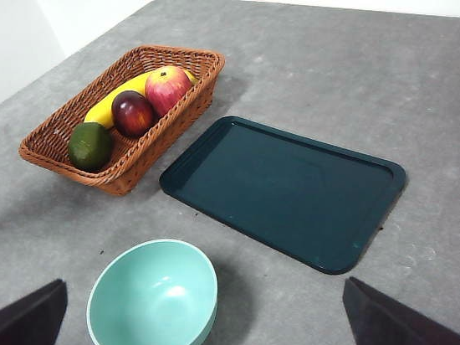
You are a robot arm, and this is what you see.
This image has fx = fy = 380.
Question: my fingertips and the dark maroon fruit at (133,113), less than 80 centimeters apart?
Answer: Yes

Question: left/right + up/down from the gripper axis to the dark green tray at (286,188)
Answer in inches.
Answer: Right: 4 inches, down: 3 inches

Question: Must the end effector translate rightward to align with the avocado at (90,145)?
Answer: No

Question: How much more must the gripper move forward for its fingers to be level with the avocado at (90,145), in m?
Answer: 0.40 meters

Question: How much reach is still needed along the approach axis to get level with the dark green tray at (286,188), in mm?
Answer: 320 millimeters

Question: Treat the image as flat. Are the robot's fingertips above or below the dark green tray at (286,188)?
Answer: Below

